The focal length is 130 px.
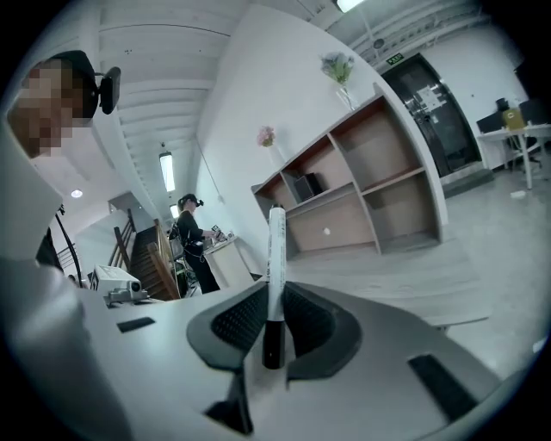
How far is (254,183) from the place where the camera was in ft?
3.389

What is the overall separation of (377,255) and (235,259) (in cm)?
125.8

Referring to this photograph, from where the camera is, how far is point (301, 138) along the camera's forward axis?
0.611 meters

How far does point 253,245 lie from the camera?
1451mm

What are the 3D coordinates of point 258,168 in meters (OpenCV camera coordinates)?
(-0.126, -0.389, 0.933)

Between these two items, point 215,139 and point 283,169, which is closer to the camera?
point 283,169

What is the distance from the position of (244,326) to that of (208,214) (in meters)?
2.521

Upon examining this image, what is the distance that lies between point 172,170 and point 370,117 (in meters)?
2.298

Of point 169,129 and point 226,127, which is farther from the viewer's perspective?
point 169,129

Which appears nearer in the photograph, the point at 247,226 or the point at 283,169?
the point at 283,169

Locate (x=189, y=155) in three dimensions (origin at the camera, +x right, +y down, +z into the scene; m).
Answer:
(-1.467, -1.109, 1.856)

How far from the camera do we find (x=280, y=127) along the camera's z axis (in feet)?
2.193

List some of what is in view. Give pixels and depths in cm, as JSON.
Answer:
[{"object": "white marker", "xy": [275, 259], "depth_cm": 11.2}]

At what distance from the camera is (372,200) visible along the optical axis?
47.8cm

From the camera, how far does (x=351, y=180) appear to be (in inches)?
16.22

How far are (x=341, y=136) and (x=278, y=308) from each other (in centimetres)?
61.2

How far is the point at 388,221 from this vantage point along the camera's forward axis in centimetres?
45.4

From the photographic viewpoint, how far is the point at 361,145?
42.4 centimetres
